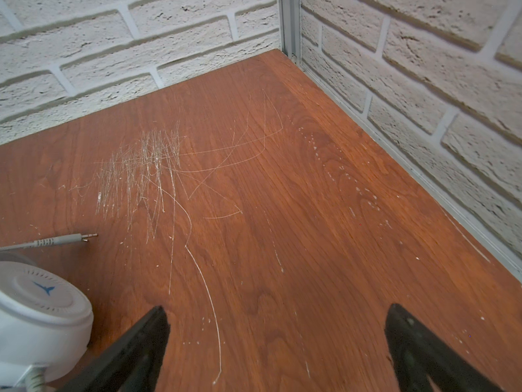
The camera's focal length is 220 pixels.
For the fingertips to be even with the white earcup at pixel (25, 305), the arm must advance 3.3 centimeters.
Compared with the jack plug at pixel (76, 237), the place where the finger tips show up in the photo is lower.
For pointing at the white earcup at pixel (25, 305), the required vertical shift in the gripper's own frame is down.
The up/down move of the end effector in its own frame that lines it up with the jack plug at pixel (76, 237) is 5.9 centimeters down.
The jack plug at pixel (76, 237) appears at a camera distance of 23.3 centimeters.
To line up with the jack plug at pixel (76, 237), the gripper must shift left.
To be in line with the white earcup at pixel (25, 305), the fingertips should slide 15.5 centimeters left.
